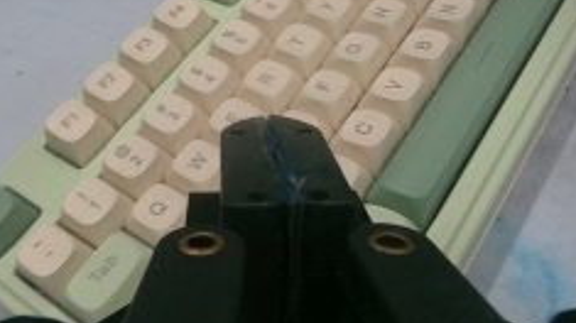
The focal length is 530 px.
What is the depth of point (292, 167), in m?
0.090
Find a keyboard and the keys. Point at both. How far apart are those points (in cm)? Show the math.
Keyboard: pixel (503, 113), depth ~ 15.6 cm
Keys: pixel (258, 89), depth ~ 17.1 cm
Gap in the image plane ~ 7.2 cm
Depth gap = 17.1 - 15.6 = 1.5 cm
Distance = sqrt(gap in the image plane**2 + depth gap**2) = sqrt(7.2**2 + 1.5**2) = 7.4 cm
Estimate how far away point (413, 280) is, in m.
0.067
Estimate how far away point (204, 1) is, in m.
0.207
